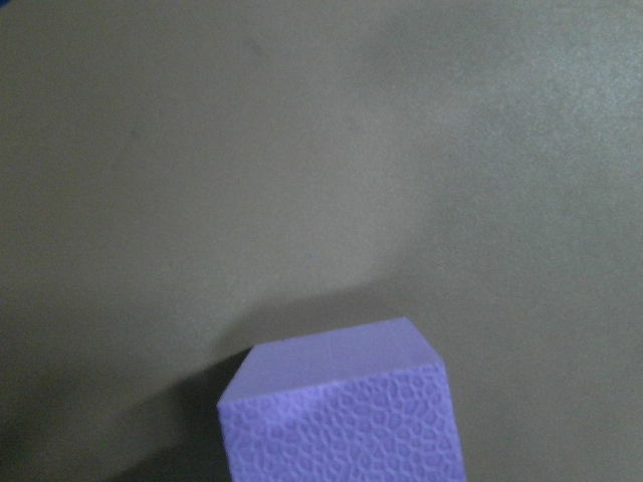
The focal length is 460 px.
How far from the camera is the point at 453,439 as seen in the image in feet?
0.40

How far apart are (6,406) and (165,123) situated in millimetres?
128

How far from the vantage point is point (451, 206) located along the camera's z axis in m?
0.18

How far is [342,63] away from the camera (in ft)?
0.58

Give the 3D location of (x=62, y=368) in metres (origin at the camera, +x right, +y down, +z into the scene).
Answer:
(-0.102, 0.050, 0.182)

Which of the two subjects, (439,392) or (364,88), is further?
(364,88)

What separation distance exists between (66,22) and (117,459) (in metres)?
0.17

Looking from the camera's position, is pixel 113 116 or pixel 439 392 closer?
pixel 439 392

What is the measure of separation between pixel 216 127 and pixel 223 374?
9.6cm

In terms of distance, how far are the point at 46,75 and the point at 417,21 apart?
143 millimetres

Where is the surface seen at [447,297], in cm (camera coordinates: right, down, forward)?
(4.8, 2.3, 18.0)

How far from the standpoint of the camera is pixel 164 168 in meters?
0.18

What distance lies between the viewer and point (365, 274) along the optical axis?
180 mm

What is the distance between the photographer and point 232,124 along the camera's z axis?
0.18 meters

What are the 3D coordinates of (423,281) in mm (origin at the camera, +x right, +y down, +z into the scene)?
(39, 16, 180)

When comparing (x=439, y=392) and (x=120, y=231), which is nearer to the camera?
(x=439, y=392)

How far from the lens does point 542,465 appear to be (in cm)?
18.2

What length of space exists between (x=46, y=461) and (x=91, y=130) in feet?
0.43

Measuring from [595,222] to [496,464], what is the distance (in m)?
0.10

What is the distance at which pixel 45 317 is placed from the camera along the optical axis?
0.18 meters

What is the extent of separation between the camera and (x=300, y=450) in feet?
0.40
